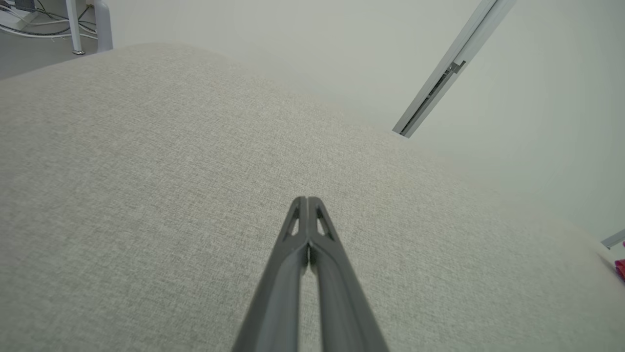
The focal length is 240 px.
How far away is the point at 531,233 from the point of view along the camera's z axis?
0.332 meters

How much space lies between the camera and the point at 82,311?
112mm

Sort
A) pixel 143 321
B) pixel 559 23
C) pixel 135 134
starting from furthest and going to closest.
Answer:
pixel 559 23 → pixel 135 134 → pixel 143 321

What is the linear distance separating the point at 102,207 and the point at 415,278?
22.9 cm

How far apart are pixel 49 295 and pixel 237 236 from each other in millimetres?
97

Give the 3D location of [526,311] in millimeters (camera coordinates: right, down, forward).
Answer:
(200, 132, 214)

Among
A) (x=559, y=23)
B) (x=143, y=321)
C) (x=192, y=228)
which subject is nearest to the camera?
(x=143, y=321)

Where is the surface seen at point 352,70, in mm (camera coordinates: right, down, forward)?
(117, -283, 692)

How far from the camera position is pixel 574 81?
60.6cm

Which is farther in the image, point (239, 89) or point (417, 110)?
point (417, 110)

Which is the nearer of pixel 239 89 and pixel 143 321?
pixel 143 321

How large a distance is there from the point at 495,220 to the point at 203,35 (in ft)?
2.696

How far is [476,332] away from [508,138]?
76.6 centimetres

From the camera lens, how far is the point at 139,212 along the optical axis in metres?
0.153

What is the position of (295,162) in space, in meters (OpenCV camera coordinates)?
(-0.016, -0.007, 0.245)

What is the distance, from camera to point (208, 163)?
203 millimetres

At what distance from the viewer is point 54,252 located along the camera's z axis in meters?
0.123

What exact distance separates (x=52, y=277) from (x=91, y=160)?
8.4 centimetres

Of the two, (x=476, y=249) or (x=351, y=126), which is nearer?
(x=476, y=249)

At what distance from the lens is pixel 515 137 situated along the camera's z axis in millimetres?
727

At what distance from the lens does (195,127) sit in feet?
0.758

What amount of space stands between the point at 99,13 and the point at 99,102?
0.747 m

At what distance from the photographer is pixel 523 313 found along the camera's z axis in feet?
0.693
